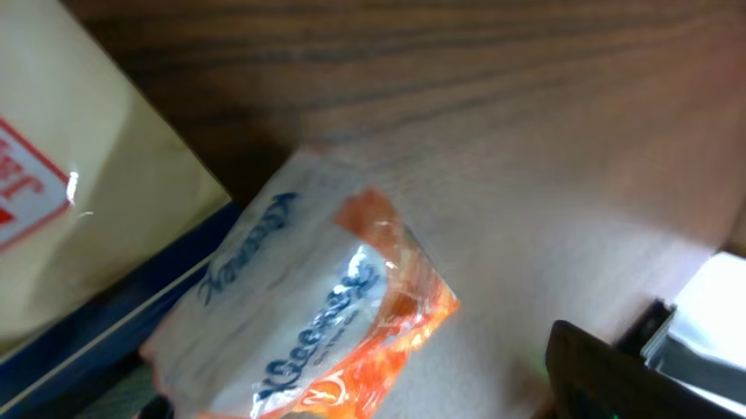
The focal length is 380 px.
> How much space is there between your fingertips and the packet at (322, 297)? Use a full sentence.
The packet at (322, 297) is located 3.2 centimetres from the end effector's fingertips.
